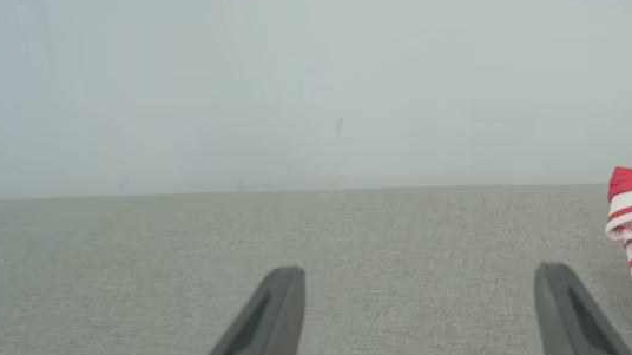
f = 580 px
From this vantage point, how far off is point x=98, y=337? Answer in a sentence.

Point x=98, y=337 sits about 31.9cm away.

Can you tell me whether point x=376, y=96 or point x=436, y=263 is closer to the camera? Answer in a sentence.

Point x=436, y=263 is in front.

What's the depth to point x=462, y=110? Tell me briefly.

Roughly 55.5cm.

